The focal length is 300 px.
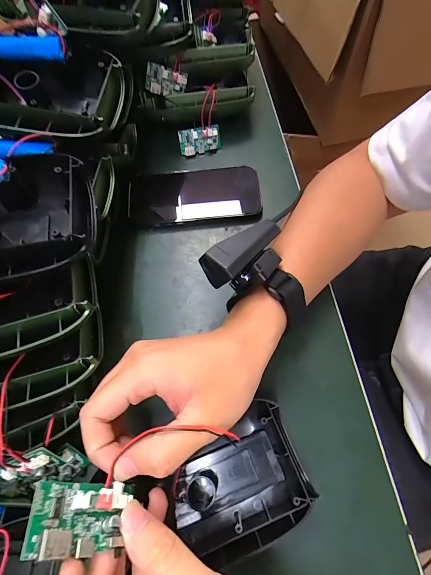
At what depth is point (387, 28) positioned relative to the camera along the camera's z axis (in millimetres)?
444

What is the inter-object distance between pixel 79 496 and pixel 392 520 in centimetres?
23.8

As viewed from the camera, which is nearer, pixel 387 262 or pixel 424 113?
pixel 424 113

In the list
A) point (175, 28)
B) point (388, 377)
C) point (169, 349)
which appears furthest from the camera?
point (388, 377)

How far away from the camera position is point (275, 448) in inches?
9.97

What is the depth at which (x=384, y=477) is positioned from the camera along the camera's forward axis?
9.80 inches

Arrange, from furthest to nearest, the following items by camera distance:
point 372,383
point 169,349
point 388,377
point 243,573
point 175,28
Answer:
1. point 372,383
2. point 388,377
3. point 175,28
4. point 243,573
5. point 169,349

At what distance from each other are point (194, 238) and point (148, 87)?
0.205 m

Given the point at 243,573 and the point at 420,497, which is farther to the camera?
the point at 420,497

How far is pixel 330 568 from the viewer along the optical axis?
8.78 inches

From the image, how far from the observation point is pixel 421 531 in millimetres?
344

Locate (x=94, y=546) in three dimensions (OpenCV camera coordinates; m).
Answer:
(-0.060, 0.130, 0.150)

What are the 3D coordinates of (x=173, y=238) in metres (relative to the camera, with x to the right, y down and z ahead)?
(-0.051, -0.059, 0.360)

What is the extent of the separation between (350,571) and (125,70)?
504 millimetres

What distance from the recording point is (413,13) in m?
0.441

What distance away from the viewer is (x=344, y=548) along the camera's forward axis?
22.9 centimetres

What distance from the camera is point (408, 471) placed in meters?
0.360

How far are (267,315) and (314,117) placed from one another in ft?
1.940

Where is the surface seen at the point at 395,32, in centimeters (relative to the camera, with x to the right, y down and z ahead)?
(27.3, -38.8, 45.5)

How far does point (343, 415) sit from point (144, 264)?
0.829ft

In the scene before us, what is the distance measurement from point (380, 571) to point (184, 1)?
1.916 ft

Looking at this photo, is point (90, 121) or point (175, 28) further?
point (175, 28)

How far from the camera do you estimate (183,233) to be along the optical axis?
361mm
